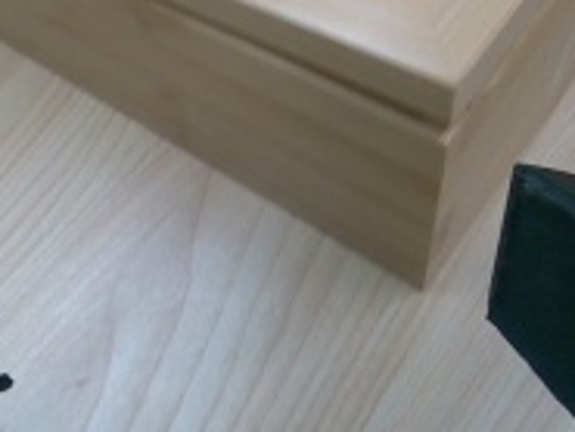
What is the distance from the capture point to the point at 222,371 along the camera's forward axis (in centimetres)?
19.2

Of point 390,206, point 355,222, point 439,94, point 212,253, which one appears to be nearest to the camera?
point 439,94

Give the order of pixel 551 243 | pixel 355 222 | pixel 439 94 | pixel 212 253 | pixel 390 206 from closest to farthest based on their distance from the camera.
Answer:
pixel 551 243
pixel 439 94
pixel 390 206
pixel 355 222
pixel 212 253

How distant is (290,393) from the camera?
0.615 feet

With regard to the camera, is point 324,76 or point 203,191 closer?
point 324,76

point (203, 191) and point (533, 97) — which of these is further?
point (203, 191)

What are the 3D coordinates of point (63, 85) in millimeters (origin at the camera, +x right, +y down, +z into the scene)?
(-86, -50, 251)

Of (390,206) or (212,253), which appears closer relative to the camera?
(390,206)

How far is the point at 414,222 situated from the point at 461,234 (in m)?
0.039

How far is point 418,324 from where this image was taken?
0.194m

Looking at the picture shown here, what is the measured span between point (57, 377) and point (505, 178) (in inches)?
5.81

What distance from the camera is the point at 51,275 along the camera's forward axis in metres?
0.212

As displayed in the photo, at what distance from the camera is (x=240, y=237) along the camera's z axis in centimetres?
21.2

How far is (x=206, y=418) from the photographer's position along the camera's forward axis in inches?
7.33

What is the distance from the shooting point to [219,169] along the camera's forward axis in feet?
0.729

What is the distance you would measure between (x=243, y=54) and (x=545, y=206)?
0.275 ft

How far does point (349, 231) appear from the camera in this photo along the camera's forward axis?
19.7 cm

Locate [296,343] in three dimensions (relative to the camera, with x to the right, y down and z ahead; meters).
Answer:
(0.002, 0.036, 0.194)

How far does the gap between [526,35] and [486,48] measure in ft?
0.079

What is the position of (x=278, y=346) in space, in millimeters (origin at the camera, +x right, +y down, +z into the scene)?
(-3, 37, 194)

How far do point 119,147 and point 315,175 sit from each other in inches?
3.37

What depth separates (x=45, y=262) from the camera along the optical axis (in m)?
0.214

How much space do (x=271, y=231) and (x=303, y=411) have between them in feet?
0.184
